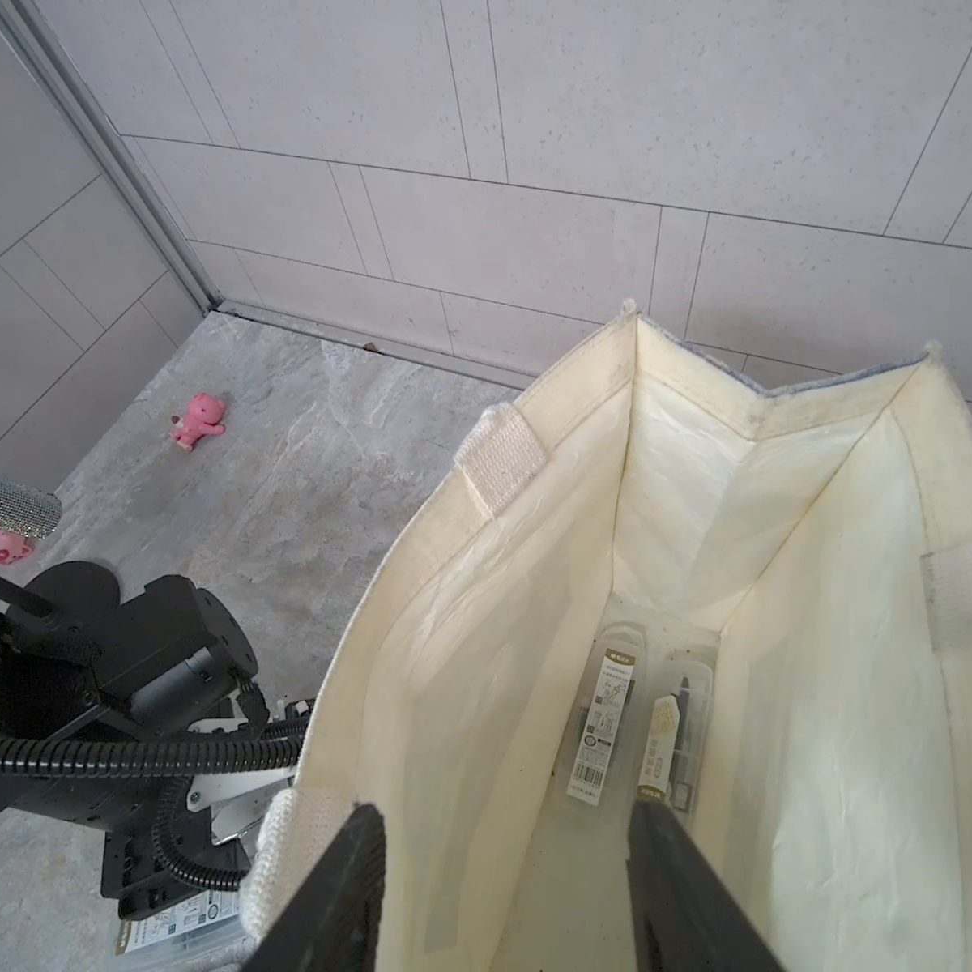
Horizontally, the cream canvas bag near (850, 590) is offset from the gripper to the right.
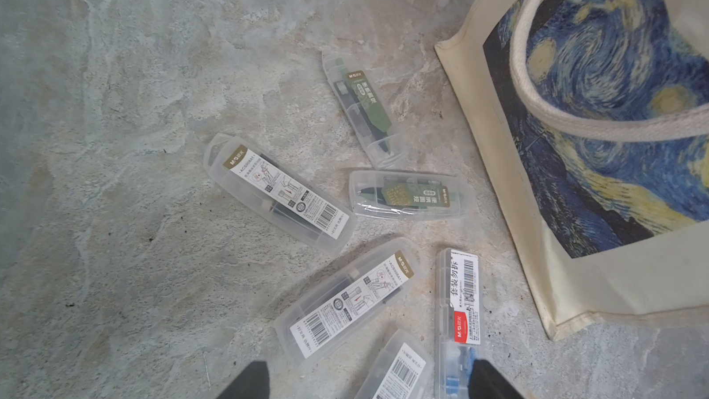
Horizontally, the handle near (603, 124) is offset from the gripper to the right.
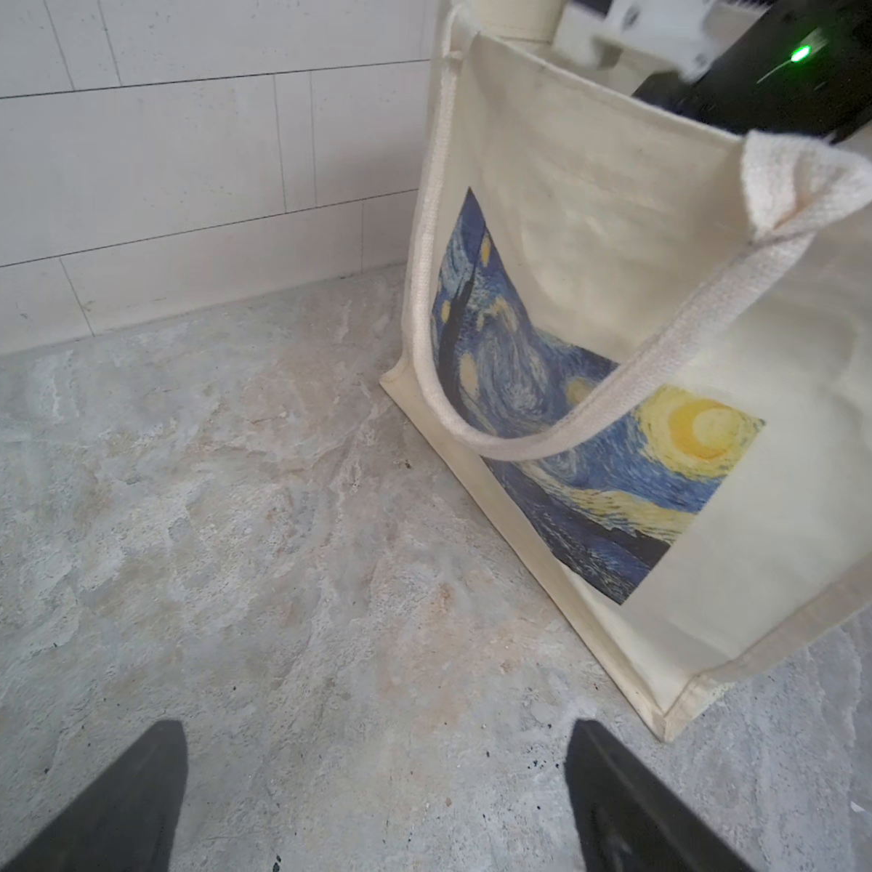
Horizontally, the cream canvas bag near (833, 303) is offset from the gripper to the right.
